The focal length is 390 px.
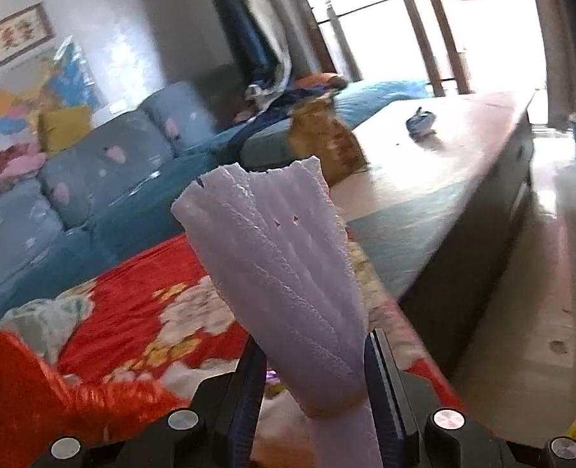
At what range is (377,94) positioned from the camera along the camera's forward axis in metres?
1.985

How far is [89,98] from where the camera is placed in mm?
2821

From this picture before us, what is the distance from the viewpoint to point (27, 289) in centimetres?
187.2

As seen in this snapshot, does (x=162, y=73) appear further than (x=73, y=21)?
Yes

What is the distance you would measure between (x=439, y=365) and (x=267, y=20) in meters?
2.610

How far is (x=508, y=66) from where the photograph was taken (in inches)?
86.44

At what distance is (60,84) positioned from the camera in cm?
264.7

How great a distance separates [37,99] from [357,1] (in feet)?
8.314

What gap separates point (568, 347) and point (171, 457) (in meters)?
1.071

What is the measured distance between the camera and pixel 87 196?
8.334 ft

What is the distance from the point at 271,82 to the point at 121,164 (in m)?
1.247

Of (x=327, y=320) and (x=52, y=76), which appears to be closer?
(x=327, y=320)

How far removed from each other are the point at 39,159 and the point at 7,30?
1190 mm

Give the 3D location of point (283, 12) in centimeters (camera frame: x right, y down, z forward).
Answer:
(-5.1, -165.2, 260.8)

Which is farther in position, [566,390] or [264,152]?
[264,152]

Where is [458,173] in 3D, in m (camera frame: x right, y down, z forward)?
(0.425, -0.157, 0.918)

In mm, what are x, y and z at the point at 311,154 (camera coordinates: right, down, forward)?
(67, -233, 1135)

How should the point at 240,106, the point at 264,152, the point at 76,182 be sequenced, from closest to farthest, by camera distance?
the point at 264,152 < the point at 76,182 < the point at 240,106

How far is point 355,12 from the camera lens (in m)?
2.465

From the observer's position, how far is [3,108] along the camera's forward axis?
2.373m

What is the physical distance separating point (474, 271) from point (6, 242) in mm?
2720

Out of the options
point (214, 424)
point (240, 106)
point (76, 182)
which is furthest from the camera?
point (240, 106)

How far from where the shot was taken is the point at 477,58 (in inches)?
90.23
